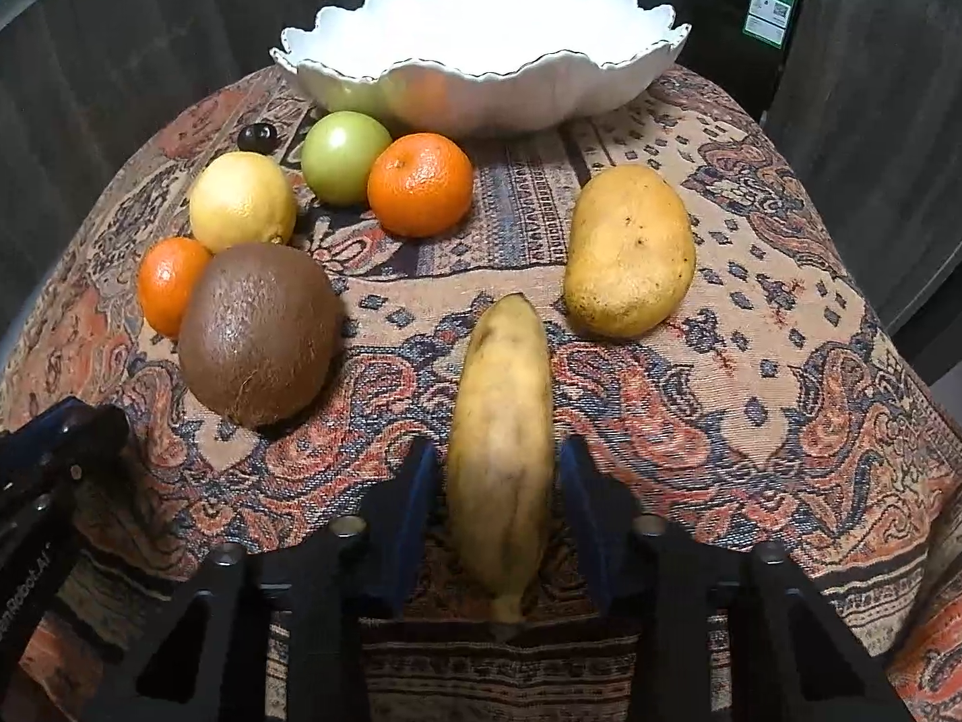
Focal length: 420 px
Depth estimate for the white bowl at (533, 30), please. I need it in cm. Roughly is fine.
About 29cm from the camera.
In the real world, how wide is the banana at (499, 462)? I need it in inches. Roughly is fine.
Best guess: 1in.
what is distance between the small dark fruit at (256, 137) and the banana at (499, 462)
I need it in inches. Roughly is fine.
Estimated: 10in.
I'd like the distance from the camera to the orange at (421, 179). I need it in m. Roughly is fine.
0.16m, roughly.
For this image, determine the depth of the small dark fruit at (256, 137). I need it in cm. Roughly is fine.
The camera is 23cm from the small dark fruit at (256, 137).
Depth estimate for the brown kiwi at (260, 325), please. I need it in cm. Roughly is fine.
The camera is 11cm from the brown kiwi at (260, 325).
